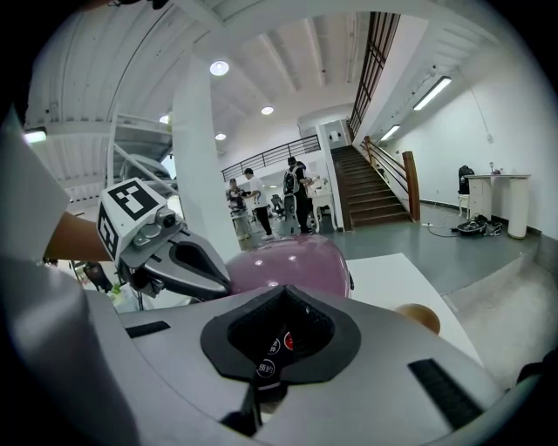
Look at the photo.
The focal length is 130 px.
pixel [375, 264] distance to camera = 0.489 metres.
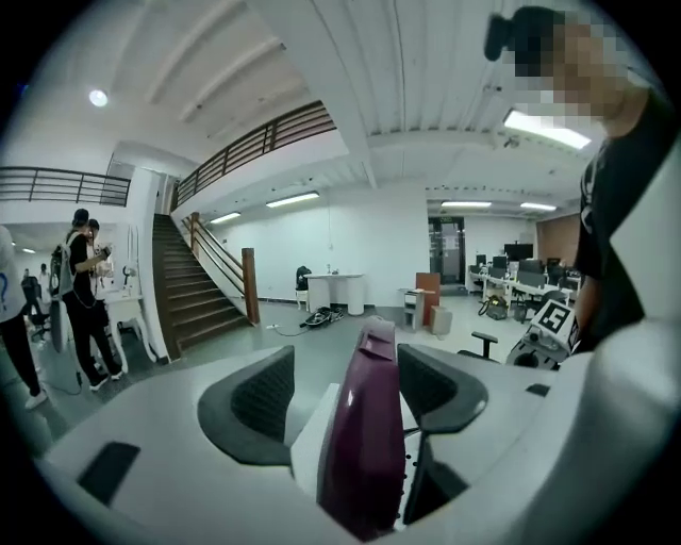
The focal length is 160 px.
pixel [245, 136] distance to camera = 2.463 metres.
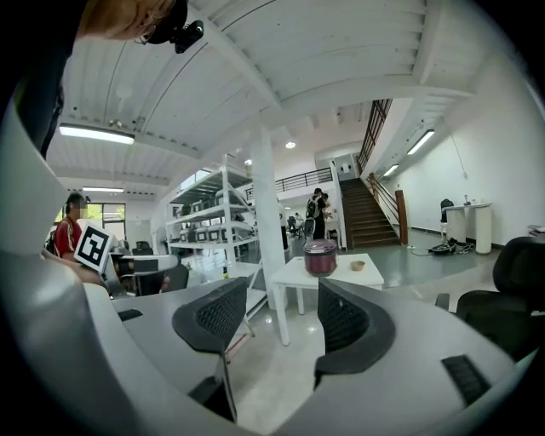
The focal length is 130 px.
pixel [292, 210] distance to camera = 8.289 metres.
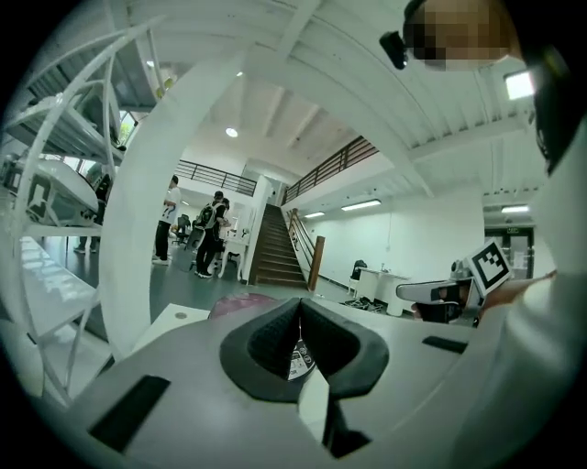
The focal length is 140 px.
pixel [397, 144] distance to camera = 1.394 metres.
